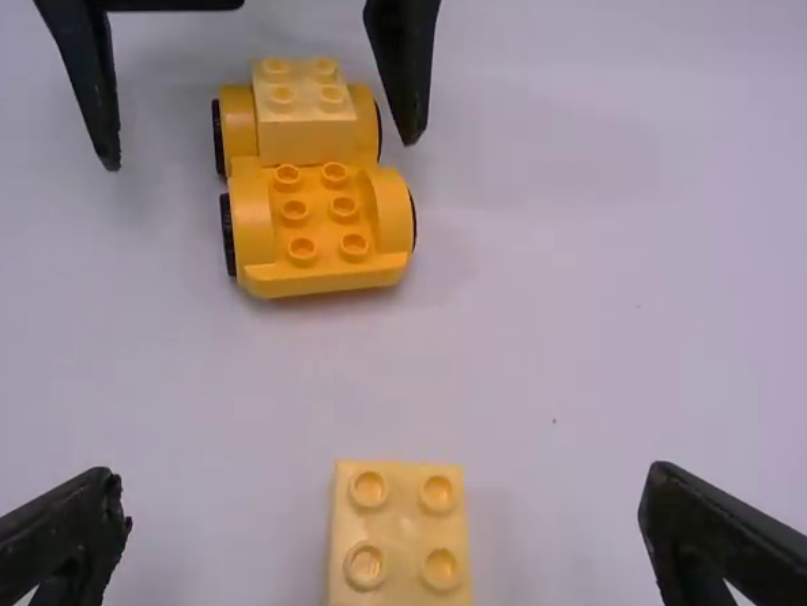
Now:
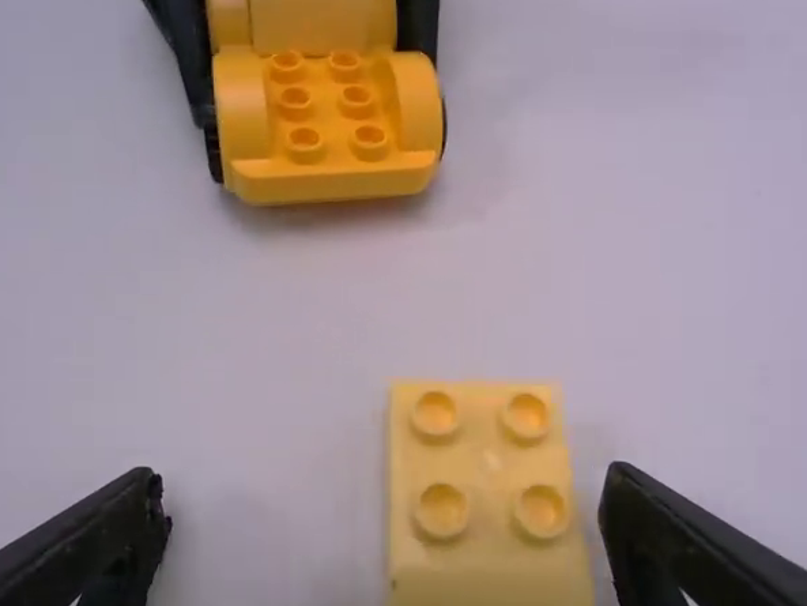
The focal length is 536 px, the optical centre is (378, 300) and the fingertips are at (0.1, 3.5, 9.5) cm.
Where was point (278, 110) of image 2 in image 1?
[280, 220]
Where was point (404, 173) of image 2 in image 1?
[381, 272]
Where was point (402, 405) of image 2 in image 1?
[344, 481]
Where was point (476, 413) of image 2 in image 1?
[400, 490]
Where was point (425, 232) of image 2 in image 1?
[398, 315]
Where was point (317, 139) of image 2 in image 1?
[312, 248]
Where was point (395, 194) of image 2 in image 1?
[373, 286]
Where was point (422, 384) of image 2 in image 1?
[361, 466]
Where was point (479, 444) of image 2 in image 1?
[400, 514]
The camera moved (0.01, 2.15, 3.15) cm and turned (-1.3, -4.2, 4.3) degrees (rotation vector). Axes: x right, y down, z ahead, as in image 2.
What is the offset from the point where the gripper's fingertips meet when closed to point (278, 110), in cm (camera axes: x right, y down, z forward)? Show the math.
Match in image 1: (280, 220)
Lens distortion: small
Without the rotation = (280, 220) rotated by (1.3, 4.2, -4.3) degrees = (314, 215)
Shift in y = 215 - 110 = 105 px
Pixels from centre = 215 - 300 = -85 px
Depth = (focal length · move down - pixels from centre · move ahead) / shift = (536 · 2.15 - (-85) · 3.15) / 105 = (1152.4 - (-267.75)) / 105 = 1420.15 / 105 = 13.5 cm
Right of the camera = (x - centre x) · depth / focal length = (278 - 378) · 13.5 / 536 = -2.5 cm
Down from the camera = (y - centre y) · depth / focal length = (110 - 300) · 13.5 / 536 = -4.8 cm
From the fingertips = (right, down, depth) - fingertips = (-2.5, -4.8, 13.5) - (0.1, 3.5, 9.5) = (-2.6, -8.3, 4.0) cm
Would the fingertips close on that exact spot? no
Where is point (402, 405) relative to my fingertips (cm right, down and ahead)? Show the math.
Match in image 1: (344, 481)
Lens distortion: small
Without the rotation = (344, 481) rotated by (1.3, 4.2, -4.3) degrees = (396, 468)
Shift in y = 468 - 405 = 63 px
Pixels from centre = 468 - 300 = 168 px
Depth = (focal length · move down - pixels from centre · move ahead) / shift = (536 · 2.15 - 168 · 3.15) / 63 = (1152.4 - 529.2) / 63 = 623.2 / 63 = 9.9 cm
Right of the camera = (x - centre x) · depth / focal length = (402 - 378) · 9.9 / 536 = 0.4 cm
Down from the camera = (y - centre y) · depth / focal length = (405 - 300) · 9.9 / 536 = 1.9 cm
From the fingertips = (right, down, depth) - fingertips = (0.4, 1.9, 9.9) - (0.1, 3.5, 9.5) = (0.3, -1.6, 0.4) cm
Would the fingertips close on that exact spot? maybe
